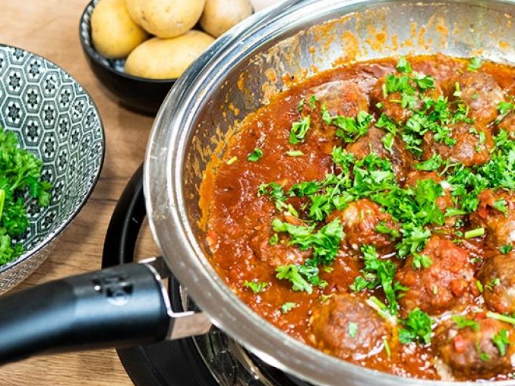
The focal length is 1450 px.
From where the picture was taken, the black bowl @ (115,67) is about 83.6 centimeters away.
